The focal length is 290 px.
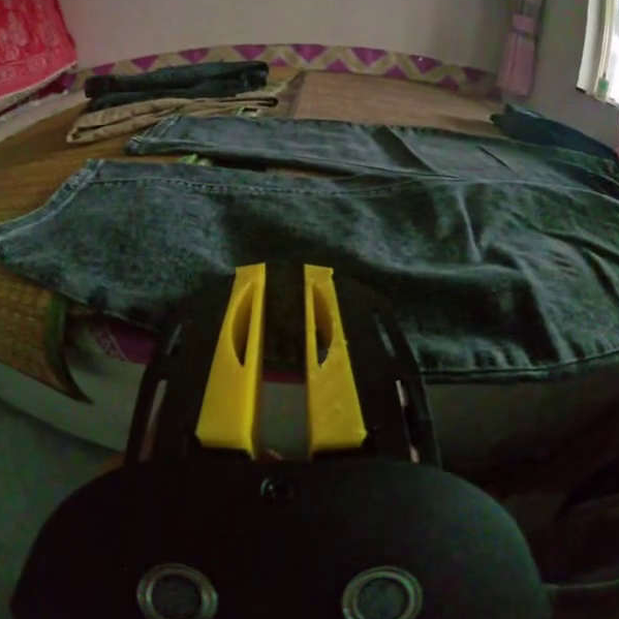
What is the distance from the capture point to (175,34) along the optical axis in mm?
1432

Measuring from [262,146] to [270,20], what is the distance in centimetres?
203.9

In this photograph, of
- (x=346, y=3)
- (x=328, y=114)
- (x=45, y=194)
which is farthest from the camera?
(x=346, y=3)

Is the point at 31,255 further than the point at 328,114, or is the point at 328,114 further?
the point at 328,114

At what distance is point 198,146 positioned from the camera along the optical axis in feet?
1.206

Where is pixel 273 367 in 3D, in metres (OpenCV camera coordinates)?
(-0.023, 0.037, 0.187)

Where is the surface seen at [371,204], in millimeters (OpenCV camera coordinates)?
(68, -111, 298)

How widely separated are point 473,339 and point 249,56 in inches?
95.29

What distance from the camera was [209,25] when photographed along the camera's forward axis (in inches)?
55.57

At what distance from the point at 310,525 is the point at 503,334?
0.709 ft

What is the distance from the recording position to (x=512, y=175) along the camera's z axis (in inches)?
17.21

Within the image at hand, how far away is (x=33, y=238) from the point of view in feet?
0.625

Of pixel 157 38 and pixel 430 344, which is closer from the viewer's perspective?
pixel 430 344

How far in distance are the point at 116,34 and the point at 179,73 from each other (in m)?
2.261

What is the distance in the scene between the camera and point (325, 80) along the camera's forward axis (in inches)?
44.34

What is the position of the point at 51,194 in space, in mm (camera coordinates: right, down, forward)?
(-350, -142, 278)

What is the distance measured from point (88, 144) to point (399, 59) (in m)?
2.176

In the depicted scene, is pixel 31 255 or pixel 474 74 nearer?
pixel 31 255

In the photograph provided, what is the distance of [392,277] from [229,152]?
0.295m

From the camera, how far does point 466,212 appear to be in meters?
0.289

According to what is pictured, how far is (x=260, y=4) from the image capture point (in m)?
1.309

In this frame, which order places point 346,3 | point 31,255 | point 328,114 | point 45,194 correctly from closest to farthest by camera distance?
point 31,255
point 45,194
point 328,114
point 346,3

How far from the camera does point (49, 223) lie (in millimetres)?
213
